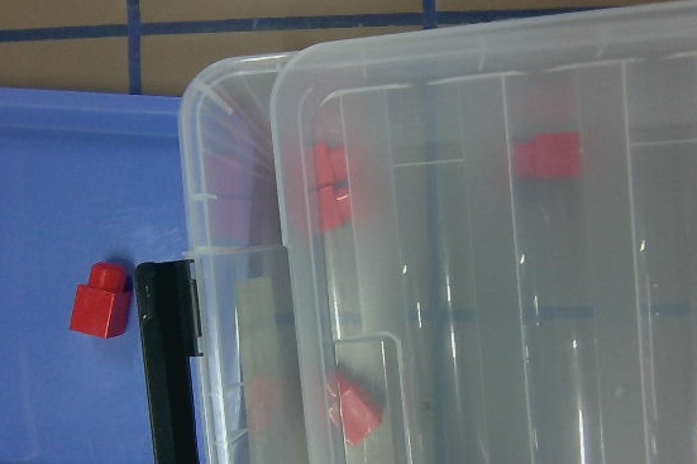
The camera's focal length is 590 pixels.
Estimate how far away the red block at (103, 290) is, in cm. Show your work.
Actual size: about 5.6 cm
Edge pixels: (95, 335), (109, 264)
Size in the image = sqrt((109 - 95)^2 + (335 - 264)^2) = 72 px
Depth = focal length * actual size / size in the image = 590 * 5.6 / 72 = 45.9 cm
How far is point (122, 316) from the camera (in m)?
0.471
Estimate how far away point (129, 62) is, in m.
0.474
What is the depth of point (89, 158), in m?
0.480
